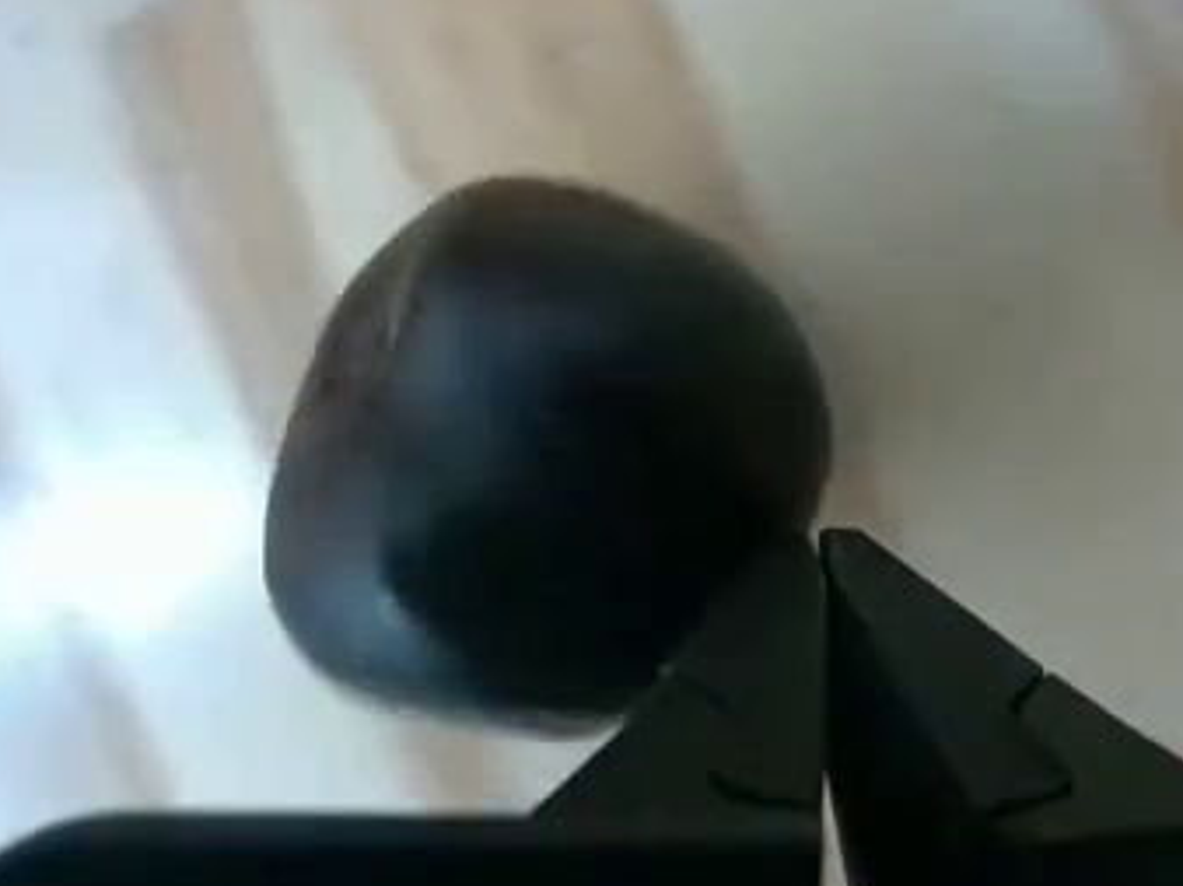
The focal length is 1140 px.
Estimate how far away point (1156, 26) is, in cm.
12.0
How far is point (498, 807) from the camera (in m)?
0.165
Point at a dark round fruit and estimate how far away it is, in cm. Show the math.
Position in the image: (554, 450)
Endpoints: (462, 711), (644, 211)
Size in pixels = √((644 − 462)² + (711 − 211)²) = 532 px
True size ≈ 5.3 cm
Depth = focal length × true size ÷ size in pixels = 1140 × 5.3 ÷ 532 = 11.4 cm
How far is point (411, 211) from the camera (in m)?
0.155
